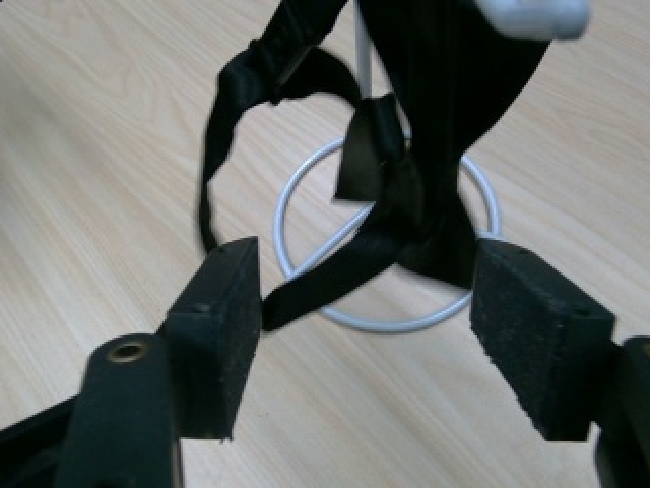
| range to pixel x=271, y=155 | 30.2 cm |
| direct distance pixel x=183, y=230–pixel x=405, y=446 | 18.3 cm |
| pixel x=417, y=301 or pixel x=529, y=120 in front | pixel x=417, y=301 |
